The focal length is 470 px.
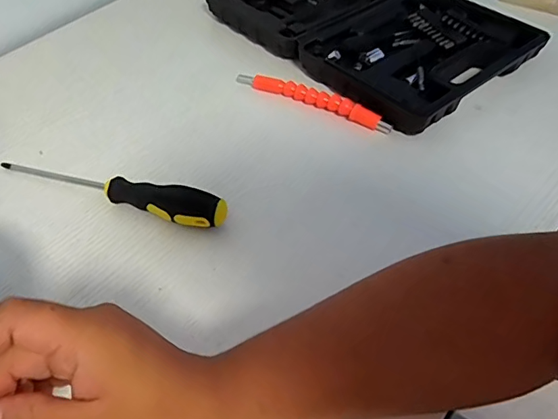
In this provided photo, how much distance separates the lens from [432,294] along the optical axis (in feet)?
0.828

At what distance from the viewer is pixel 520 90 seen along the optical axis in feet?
1.654

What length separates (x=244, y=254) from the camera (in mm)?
364

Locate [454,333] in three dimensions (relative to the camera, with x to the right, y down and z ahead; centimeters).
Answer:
(8.7, 6.2, 24.4)

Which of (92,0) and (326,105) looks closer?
(326,105)

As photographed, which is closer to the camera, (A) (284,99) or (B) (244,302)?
(B) (244,302)

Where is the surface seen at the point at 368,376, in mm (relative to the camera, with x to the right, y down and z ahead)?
(44, 83, 239)

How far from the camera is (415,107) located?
0.456 meters

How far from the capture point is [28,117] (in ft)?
1.551

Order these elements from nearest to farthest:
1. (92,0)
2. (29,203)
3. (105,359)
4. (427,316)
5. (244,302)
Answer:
1. (105,359)
2. (427,316)
3. (244,302)
4. (29,203)
5. (92,0)

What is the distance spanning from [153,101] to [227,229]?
0.207 metres

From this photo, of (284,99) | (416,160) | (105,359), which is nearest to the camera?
(105,359)

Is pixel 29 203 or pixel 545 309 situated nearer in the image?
pixel 545 309

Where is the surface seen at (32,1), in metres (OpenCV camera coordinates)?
(-0.633, -0.532, 1.155)

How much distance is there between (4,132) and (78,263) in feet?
0.654

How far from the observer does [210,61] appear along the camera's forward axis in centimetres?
55.9

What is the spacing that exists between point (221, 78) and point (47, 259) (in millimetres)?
280

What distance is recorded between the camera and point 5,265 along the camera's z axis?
35.1 cm

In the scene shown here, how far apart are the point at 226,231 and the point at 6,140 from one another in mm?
256

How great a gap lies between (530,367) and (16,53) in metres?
0.613

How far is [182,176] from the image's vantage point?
41.5 centimetres

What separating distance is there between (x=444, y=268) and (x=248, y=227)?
0.542 ft

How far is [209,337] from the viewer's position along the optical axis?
315 mm
